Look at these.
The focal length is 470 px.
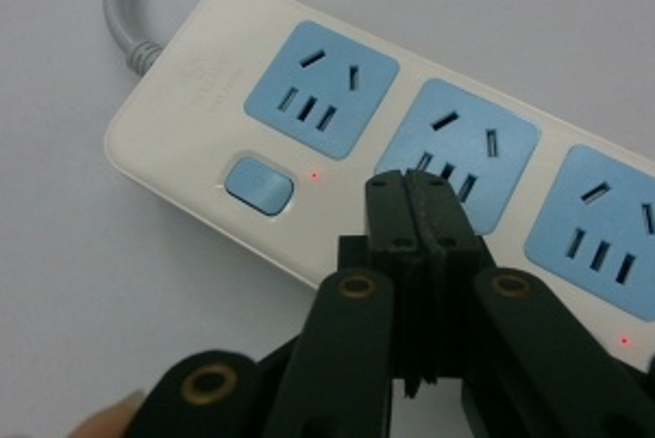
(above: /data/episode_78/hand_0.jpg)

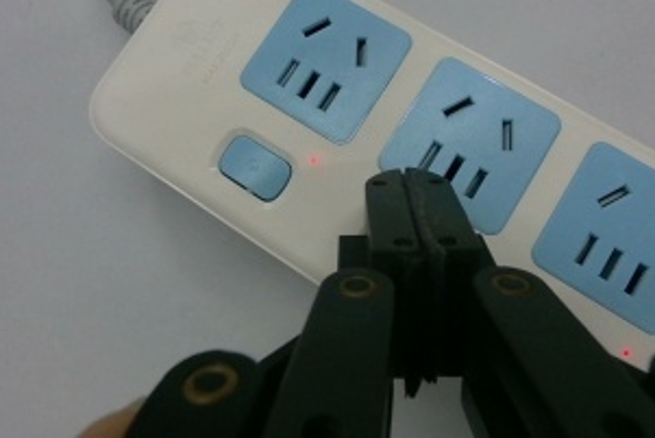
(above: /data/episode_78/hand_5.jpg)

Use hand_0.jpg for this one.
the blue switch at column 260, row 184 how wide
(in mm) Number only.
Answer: 12
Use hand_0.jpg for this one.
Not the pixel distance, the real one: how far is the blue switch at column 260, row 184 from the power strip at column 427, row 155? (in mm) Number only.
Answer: 45
